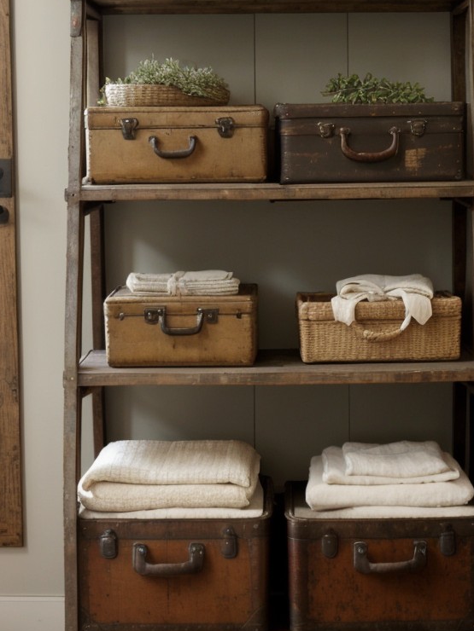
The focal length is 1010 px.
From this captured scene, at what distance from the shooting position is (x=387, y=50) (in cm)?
263

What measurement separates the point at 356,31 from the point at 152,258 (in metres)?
0.80

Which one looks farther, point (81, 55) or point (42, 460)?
point (42, 460)

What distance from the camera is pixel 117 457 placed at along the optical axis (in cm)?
248

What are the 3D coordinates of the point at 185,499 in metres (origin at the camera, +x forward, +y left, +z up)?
(2.41, 0.12, -0.44)

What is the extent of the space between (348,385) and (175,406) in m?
0.47

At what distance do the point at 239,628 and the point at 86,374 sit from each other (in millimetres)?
710

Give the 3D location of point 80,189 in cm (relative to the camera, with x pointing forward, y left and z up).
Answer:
(234, 36, 29)

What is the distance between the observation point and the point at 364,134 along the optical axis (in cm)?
235

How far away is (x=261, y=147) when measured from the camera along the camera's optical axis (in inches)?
92.5

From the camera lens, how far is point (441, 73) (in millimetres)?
2637

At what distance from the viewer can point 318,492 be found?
94.9 inches

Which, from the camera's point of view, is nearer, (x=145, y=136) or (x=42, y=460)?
(x=145, y=136)

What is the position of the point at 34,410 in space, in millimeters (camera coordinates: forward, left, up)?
(2763, 551, -259)

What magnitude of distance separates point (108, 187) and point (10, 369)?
2.19 feet

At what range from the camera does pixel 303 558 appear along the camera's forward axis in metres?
2.41

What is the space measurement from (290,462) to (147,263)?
2.21ft

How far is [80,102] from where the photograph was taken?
2347mm

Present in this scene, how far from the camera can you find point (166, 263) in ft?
8.95

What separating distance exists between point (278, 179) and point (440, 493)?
34.2 inches
